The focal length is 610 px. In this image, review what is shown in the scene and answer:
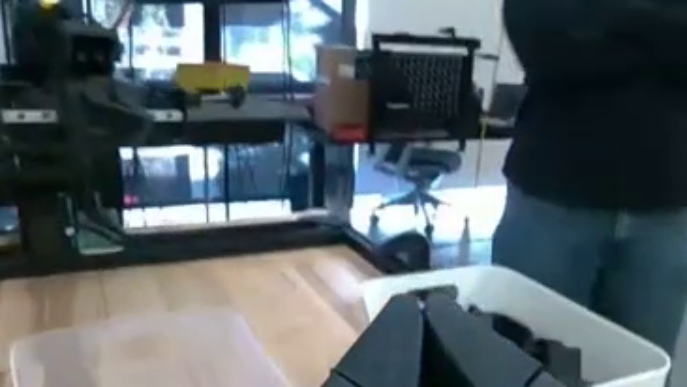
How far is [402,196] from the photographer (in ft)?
11.99

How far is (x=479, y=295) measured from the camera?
512 millimetres

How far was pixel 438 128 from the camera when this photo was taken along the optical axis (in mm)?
2726

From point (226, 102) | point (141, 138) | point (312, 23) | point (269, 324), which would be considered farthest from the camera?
point (312, 23)

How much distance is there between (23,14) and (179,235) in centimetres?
31.5

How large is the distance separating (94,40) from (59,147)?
10.7cm

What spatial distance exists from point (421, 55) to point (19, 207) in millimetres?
2150

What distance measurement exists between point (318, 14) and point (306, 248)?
2.82 metres

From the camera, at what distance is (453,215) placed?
3687 millimetres

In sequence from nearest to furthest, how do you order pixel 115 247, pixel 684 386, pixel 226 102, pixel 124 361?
pixel 124 361 → pixel 115 247 → pixel 226 102 → pixel 684 386

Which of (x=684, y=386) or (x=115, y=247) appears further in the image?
(x=684, y=386)

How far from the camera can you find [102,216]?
0.79 meters

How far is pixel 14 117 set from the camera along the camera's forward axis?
0.52 metres

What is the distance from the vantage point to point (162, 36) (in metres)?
2.98

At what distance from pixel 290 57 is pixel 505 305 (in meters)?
3.11

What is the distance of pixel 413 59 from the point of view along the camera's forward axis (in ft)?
8.60

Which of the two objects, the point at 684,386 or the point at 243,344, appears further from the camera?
the point at 684,386

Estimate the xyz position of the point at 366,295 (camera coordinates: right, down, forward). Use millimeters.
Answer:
(18, 78, 464)

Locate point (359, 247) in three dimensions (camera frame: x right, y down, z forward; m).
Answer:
(0.022, 0.071, 0.805)

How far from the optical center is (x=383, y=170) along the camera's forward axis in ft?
11.87

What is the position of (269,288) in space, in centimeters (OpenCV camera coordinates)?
(-8.1, 10.5, 67.5)

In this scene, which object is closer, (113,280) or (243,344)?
(243,344)

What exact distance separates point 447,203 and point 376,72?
1.31m
